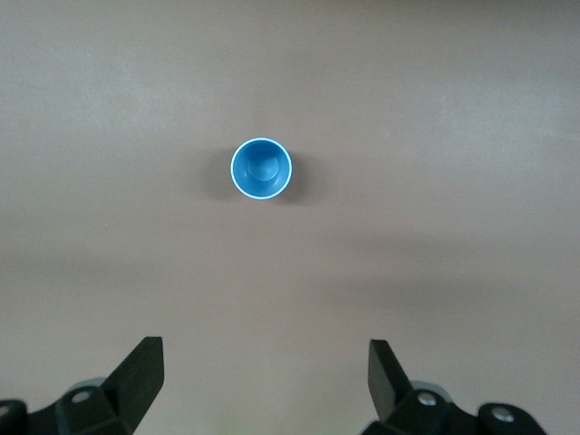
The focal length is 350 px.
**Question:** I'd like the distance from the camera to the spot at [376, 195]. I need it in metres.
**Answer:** Its depth is about 0.565 metres.

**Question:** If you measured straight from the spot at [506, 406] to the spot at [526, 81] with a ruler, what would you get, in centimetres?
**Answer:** Estimated: 59.7 centimetres.

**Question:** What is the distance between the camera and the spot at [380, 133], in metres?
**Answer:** 0.547 metres.

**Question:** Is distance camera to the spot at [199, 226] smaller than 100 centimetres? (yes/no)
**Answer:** yes

